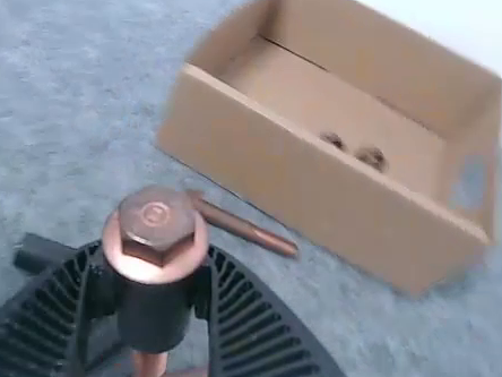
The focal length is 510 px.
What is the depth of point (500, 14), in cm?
40.4
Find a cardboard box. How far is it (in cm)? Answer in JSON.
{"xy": [304, 63], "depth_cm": 44.1}
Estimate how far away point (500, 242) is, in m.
0.360
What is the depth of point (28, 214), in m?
0.276
